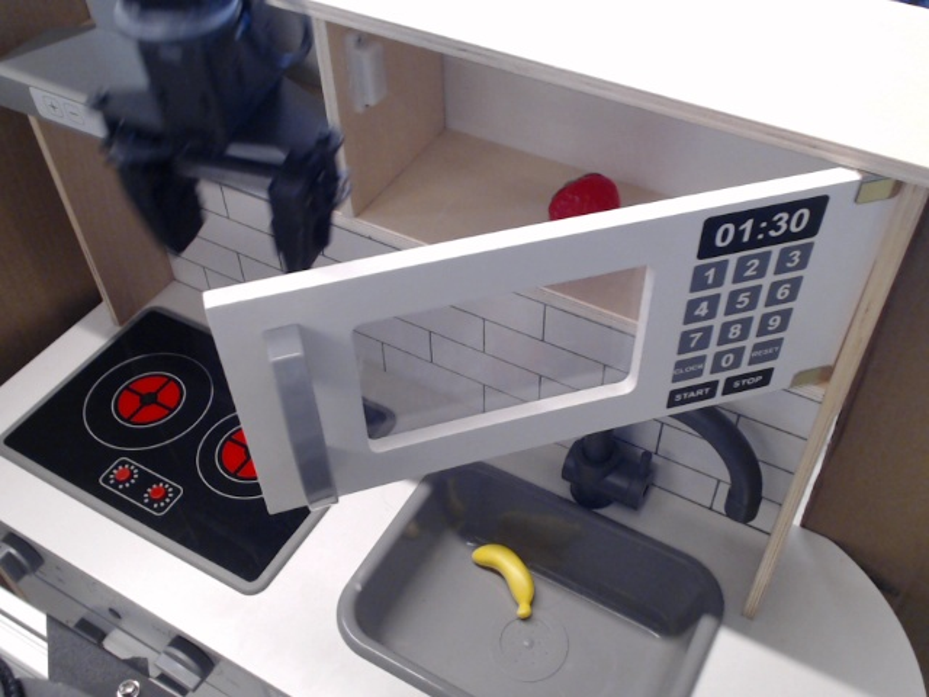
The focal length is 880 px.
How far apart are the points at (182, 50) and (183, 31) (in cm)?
1.3
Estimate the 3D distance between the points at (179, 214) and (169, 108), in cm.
6.4
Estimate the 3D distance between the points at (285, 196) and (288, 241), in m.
0.023
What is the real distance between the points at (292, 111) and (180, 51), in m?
0.048
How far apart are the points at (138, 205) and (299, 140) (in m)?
0.082
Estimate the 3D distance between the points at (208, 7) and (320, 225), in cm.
10.1
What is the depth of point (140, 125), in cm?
32.7
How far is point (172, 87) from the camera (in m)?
0.305
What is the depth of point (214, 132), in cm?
31.5
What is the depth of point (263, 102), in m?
0.332
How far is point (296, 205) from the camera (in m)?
0.324
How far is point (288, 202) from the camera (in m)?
0.324
